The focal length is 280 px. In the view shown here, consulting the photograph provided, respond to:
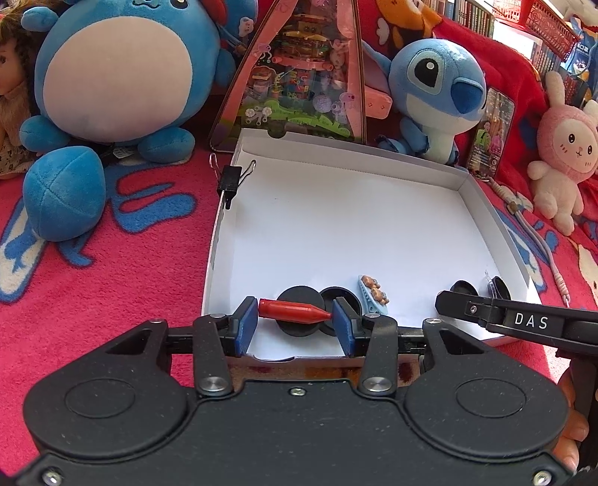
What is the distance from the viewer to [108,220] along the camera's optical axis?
200mm

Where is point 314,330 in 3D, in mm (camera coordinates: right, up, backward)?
(11, -59, -167)

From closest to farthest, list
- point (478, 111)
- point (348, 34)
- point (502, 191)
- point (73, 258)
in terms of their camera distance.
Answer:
1. point (73, 258)
2. point (348, 34)
3. point (478, 111)
4. point (502, 191)

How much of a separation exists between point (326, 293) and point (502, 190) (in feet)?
1.29

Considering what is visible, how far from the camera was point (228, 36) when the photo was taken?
22.4 cm

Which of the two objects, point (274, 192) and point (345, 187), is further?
point (345, 187)

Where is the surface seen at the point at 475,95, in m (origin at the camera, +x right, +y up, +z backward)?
(0.204, 0.160, -0.242)

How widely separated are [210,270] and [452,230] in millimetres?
258

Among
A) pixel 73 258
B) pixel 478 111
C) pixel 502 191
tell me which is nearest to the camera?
pixel 73 258

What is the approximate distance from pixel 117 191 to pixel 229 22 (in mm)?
200

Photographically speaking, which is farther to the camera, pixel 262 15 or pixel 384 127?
pixel 384 127

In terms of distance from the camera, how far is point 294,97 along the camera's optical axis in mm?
273

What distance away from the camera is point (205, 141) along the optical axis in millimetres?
297

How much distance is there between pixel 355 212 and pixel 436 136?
161 mm

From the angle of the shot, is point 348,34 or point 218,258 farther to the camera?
point 348,34

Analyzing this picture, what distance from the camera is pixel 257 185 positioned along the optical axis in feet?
0.85

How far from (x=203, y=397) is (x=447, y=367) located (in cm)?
6.3

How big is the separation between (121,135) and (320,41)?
0.22 m

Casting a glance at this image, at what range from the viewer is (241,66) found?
230mm

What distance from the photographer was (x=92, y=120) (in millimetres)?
184

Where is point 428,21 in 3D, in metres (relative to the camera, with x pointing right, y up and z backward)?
(0.191, 0.313, -0.283)

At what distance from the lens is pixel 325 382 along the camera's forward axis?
0.06 metres

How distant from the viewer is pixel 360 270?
0.22 meters
